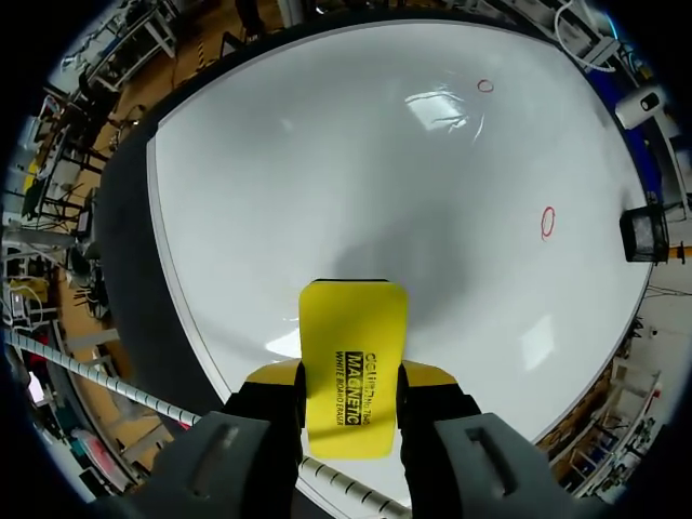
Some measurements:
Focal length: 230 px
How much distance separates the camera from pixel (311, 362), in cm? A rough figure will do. 9
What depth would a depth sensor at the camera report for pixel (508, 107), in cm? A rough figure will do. 16
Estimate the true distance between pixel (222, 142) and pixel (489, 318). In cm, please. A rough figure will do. 28
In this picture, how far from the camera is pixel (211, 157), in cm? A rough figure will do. 17
